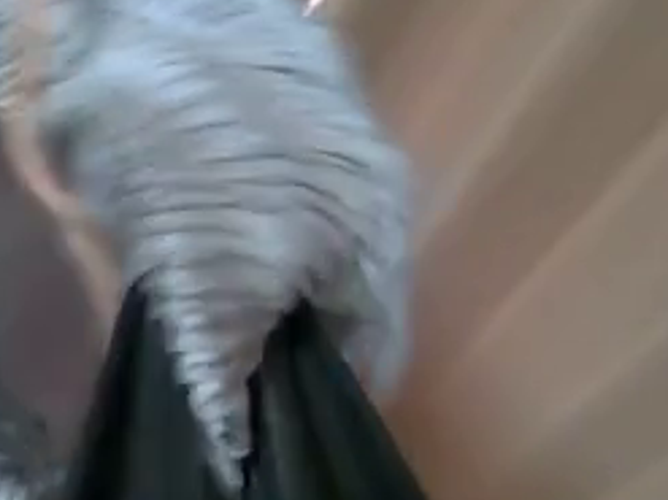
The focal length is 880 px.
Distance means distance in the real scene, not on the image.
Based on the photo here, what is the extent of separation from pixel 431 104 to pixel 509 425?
0.317 meters

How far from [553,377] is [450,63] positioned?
0.938ft

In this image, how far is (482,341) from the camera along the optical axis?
0.822 meters

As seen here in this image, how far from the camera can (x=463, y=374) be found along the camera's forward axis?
0.855m

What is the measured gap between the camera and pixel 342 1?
0.729 metres

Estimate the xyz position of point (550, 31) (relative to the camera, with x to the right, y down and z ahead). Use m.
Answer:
(0.143, -0.148, 0.658)

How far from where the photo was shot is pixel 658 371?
74.0 cm

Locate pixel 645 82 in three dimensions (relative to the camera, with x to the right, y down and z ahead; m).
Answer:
(0.200, -0.108, 0.642)

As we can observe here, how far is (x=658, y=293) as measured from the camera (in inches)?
27.99

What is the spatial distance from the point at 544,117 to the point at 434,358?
0.271 meters

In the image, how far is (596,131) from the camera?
67.6 centimetres

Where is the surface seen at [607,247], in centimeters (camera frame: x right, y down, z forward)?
(20.0, 0.1, 71.4)

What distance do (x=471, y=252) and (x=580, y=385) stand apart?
14.4 cm

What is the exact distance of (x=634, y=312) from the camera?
72.9 cm

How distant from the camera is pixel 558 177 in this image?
708 millimetres

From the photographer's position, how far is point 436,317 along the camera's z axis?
0.840 meters

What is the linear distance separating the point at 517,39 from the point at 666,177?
0.139 meters
